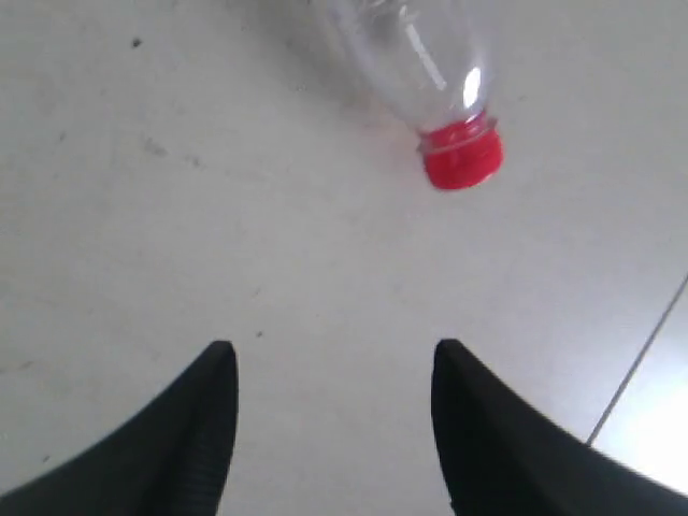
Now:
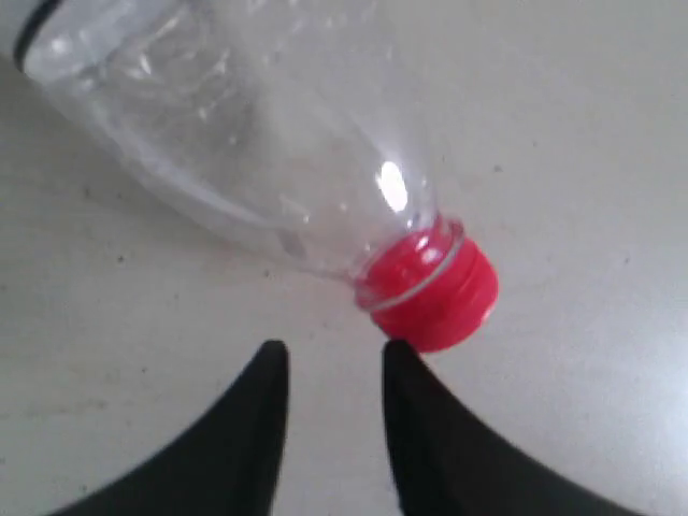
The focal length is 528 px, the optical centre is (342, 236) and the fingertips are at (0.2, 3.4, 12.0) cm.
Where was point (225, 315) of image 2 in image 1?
[337, 142]
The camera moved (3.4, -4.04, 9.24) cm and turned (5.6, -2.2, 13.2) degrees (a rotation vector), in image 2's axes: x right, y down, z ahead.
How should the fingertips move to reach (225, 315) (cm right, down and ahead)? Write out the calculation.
In image 1: (337, 142)
Lens distortion: small
With the camera's turn undone = (337, 142) rotated by (-5.6, 2.2, -13.2) degrees = (342, 195)
Shift in y = 195 − 315 = -120 px
Pixels from centre = 195 − 236 = -41 px
Depth = (focal length × move down − pixels from centre × move ahead) / shift = (528 × (-4.04) − (-41) × 9.24) / (-120) = (-2133.12 − (-378.84)) / (-120) = -1754.28 / (-120) = 14.6 cm
Right of the camera = (x − centre x) × depth / focal length = (225 − 342) × 14.6 / 528 = -3.2 cm
Down from the camera = (y − centre y) × depth / focal length = (315 − 236) × 14.6 / 528 = 2.2 cm
Offset = (right, down, depth) − fingertips = (-3.2, 2.2, 14.6) − (0.2, 3.4, 12.0) = (-3.4, -1.2, 2.6) cm
Between the fingers? no
